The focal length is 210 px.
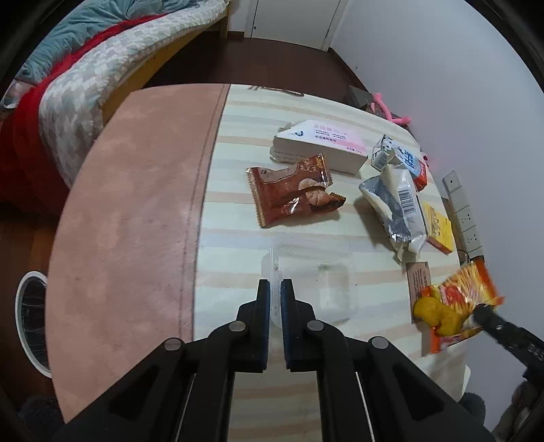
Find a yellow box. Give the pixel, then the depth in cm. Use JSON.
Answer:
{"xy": [439, 228], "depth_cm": 23.2}

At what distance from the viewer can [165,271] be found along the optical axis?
160 millimetres

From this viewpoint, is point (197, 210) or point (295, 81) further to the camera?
point (295, 81)

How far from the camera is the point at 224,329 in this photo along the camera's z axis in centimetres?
7.3

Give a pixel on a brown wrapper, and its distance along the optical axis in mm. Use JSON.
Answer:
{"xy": [292, 190], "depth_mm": 180}

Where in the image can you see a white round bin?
(32, 316)

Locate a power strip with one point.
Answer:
[464, 211]

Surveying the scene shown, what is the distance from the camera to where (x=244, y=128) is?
242 millimetres

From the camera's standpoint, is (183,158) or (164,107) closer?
(183,158)

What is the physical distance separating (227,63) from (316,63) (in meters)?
0.810

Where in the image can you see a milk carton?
(398, 156)

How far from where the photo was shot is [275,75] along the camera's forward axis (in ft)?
3.730

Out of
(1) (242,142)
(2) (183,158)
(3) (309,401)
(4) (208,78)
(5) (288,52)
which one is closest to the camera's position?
(3) (309,401)

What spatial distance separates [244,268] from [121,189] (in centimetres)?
15.9

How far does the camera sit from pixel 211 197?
0.195m

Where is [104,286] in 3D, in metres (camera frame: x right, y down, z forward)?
(-0.156, 0.051, 0.140)

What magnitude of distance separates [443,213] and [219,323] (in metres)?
0.369

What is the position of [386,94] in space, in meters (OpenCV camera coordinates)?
(0.725, -0.885, 0.994)

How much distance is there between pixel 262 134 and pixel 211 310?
0.681 feet

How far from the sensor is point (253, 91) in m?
0.282

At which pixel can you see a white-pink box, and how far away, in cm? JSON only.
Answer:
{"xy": [323, 146], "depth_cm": 20.7}

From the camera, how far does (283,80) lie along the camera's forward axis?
1124 millimetres

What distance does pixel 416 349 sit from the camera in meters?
0.172
